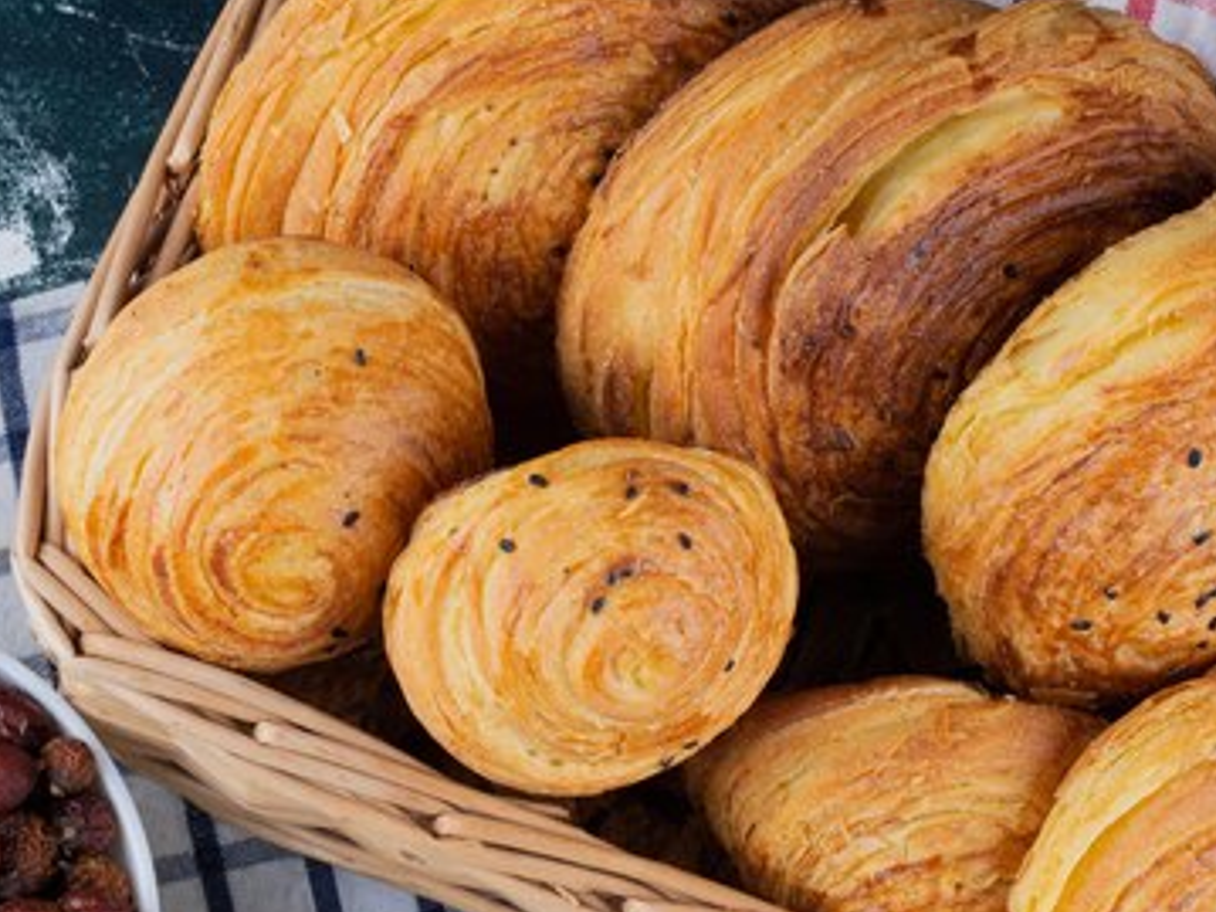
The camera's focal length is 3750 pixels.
Based on this photo, what's the distance between the spot at pixel [174, 456] and the baked pastry seen at [872, 235]? (in inches)
5.5 in
For this image, determine the depth of the baked pastry seen at [872, 235]. (in inches)
28.3 in
Please tell me the depth of the spot at pixel [1146, 601] as seen from the camera. (in inches)
28.2 in
depth of the spot at pixel [174, 456]
(in inches)
28.2 in
